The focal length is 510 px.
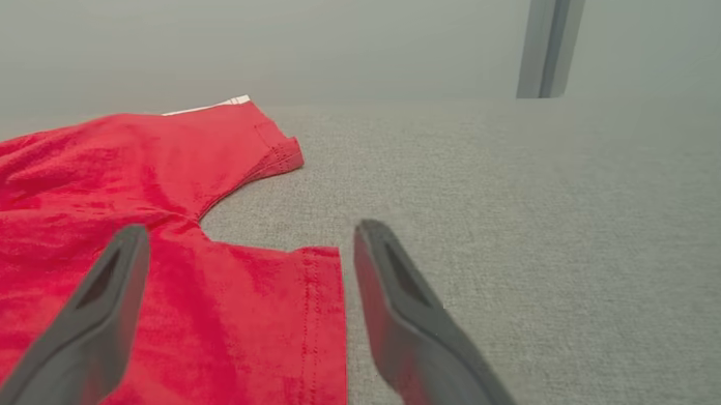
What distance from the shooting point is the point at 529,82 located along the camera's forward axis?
30.16 inches

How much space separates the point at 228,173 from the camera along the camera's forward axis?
332 mm

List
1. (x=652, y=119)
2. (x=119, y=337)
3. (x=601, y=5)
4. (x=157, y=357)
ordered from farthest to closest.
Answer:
(x=601, y=5)
(x=652, y=119)
(x=157, y=357)
(x=119, y=337)

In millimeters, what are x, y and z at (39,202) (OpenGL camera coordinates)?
(-199, 0, -287)

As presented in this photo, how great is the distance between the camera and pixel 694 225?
305mm

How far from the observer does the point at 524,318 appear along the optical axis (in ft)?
0.80

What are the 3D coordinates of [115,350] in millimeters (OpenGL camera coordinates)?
(-39, -24, -77)

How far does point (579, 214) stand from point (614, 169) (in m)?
0.06

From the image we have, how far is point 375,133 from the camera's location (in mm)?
407

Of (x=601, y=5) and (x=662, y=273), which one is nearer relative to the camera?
(x=662, y=273)

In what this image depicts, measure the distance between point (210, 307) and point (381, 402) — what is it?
0.08 m

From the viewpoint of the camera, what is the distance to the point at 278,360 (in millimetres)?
209

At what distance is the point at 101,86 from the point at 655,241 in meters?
0.76

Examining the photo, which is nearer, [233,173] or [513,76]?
[233,173]

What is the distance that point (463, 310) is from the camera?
0.24m

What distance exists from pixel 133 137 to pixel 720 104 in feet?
1.48

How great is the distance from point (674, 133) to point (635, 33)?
386 mm

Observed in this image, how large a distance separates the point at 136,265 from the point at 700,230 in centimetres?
30.0

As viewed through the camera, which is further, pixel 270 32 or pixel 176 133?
pixel 270 32

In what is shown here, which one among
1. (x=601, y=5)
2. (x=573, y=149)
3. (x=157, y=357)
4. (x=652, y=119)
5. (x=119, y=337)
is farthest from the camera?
(x=601, y=5)

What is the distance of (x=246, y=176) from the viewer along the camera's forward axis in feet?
1.08

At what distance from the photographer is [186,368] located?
20.7 centimetres

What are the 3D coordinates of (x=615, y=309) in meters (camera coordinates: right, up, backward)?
(0.108, -0.046, -0.251)
